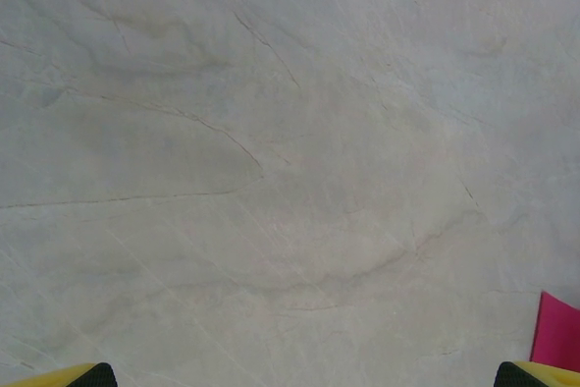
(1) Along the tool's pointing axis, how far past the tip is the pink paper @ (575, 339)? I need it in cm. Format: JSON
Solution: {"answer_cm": 18.5}
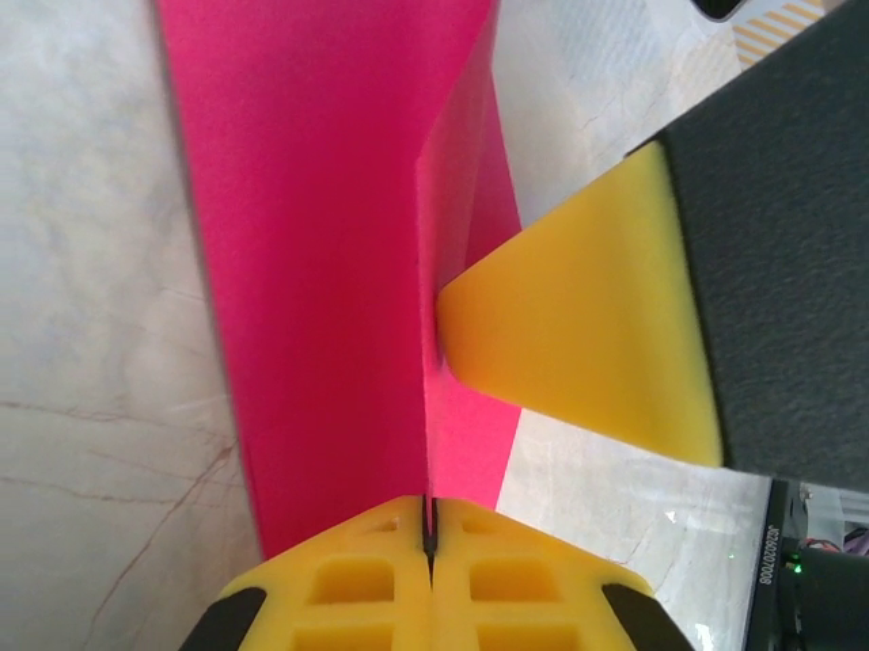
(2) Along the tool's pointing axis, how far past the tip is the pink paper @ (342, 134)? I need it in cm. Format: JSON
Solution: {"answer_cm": 4.0}
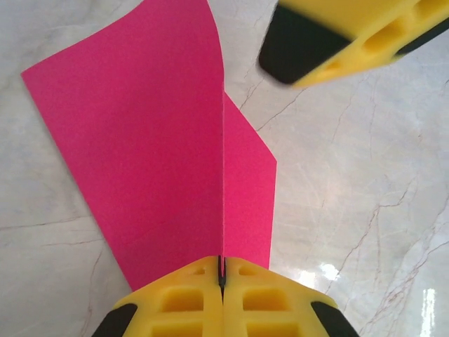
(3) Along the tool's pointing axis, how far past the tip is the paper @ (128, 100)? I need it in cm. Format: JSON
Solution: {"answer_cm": 7.5}
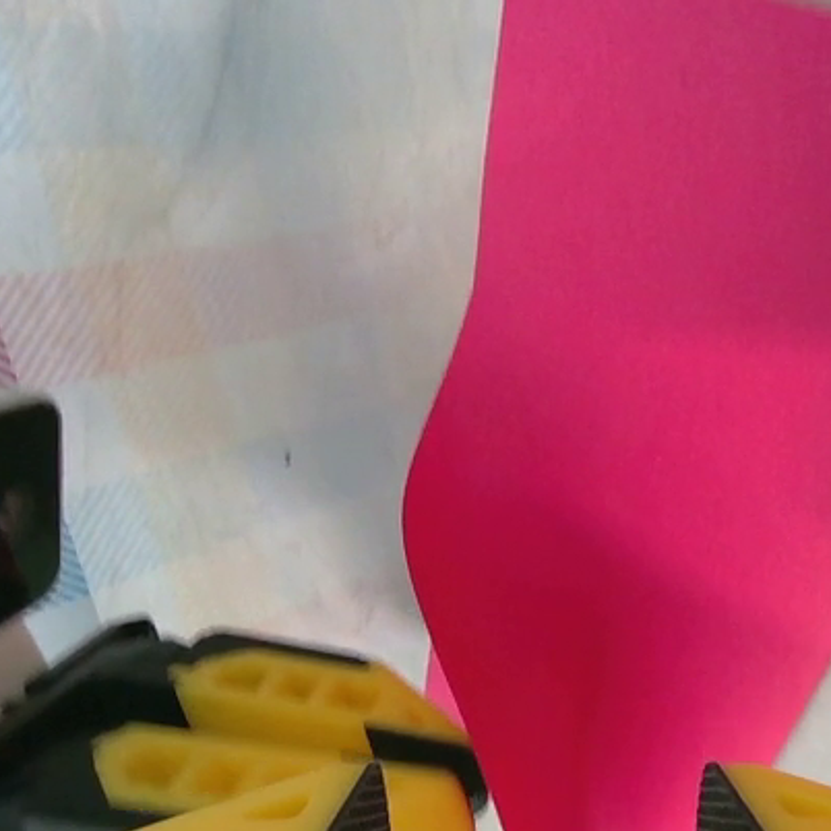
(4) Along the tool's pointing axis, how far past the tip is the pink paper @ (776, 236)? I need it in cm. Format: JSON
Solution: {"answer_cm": 4.9}
